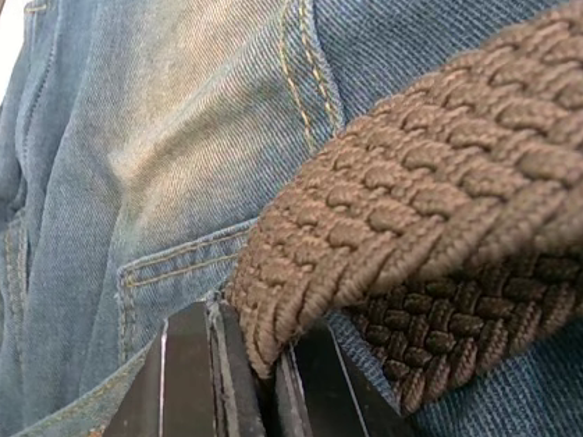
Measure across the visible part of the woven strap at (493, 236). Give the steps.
True span ≈ 3.8 cm
Edge pixels: (408, 89), (549, 333)
Apparent span = sqrt((549 - 408)^2 + (333 - 89)^2) = 282 px
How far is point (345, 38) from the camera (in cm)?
10.8
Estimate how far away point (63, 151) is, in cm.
23.5
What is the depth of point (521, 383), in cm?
7.7
